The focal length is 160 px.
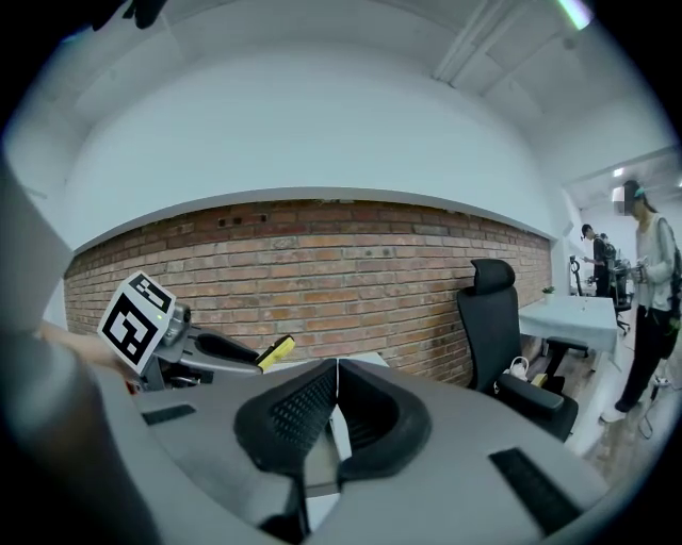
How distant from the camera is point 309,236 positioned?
63.9cm

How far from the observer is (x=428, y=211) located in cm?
72.5

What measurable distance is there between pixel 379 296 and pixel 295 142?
717mm

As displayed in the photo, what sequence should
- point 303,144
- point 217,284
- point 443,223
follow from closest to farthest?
point 303,144 < point 217,284 < point 443,223

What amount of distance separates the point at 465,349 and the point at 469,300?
1.276 feet

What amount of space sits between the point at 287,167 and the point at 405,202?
0.505 m

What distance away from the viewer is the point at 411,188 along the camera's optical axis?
0.570 m

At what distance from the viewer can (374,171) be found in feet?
1.796

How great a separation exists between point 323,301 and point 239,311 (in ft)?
1.149

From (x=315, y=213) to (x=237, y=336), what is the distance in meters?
0.614

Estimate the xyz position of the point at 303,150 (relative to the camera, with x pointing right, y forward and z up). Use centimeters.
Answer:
(-14.1, 50.8, 47.4)

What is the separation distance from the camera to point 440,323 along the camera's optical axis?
2.387 ft

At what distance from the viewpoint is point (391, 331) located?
68.6 cm

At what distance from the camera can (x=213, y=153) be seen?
0.454 m

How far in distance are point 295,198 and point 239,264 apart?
0.348m

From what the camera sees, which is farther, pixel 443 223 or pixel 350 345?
pixel 443 223

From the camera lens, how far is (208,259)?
0.569 metres

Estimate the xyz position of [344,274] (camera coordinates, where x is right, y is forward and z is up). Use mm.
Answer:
(16, 658, 10)

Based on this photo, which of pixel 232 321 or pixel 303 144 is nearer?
pixel 303 144

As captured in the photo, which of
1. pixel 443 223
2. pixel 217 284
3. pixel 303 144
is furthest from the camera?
pixel 443 223

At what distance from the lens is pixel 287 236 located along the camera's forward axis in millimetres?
625

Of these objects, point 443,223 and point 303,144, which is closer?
point 303,144

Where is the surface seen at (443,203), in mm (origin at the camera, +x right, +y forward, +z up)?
(480, 641, 339)
